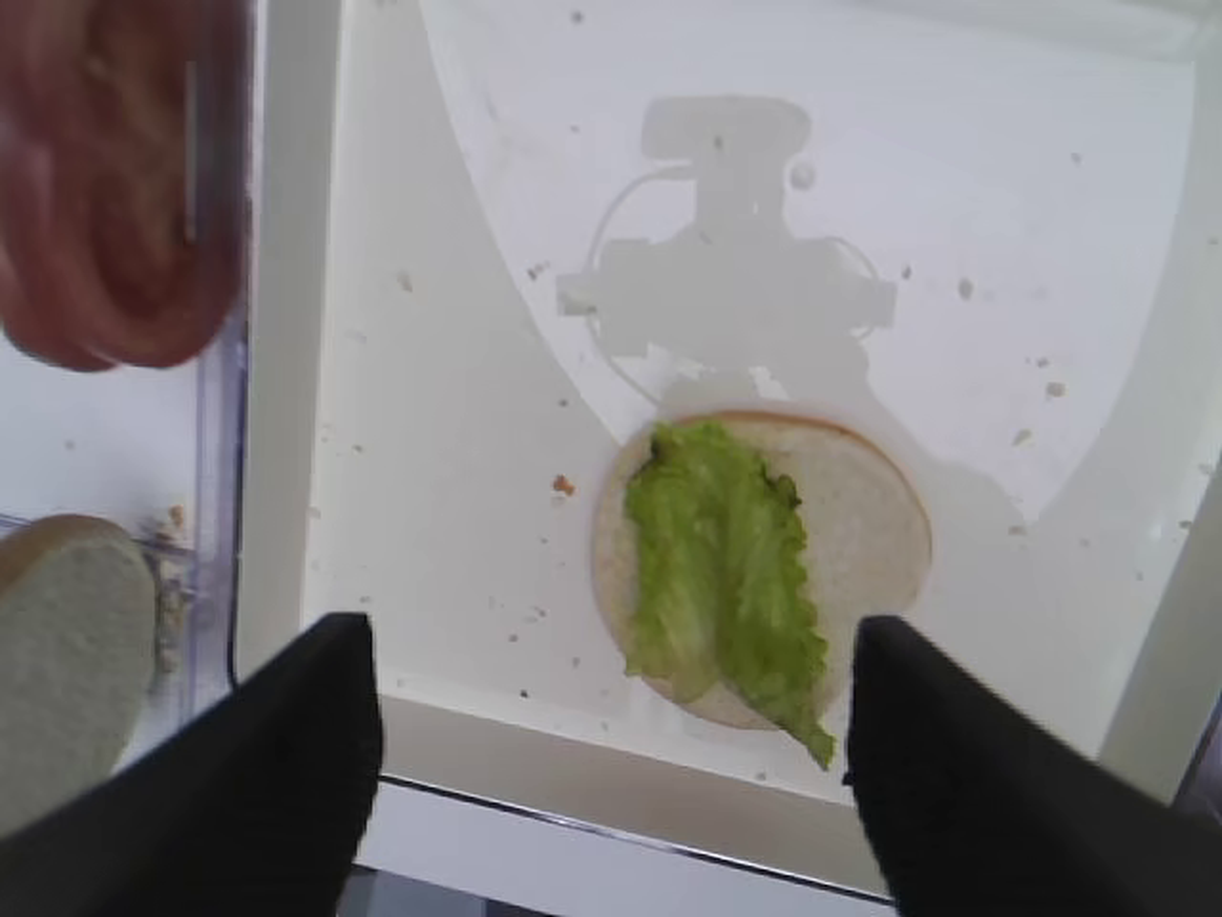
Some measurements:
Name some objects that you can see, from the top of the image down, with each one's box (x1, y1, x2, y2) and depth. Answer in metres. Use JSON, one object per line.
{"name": "white tray", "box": [237, 0, 1222, 888], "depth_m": 0.241}
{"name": "round bread slice", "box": [594, 413, 932, 730], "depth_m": 0.241}
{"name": "green lettuce leaf", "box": [626, 422, 834, 768], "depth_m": 0.236}
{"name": "round bread slice", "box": [0, 516, 157, 837], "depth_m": 0.235}

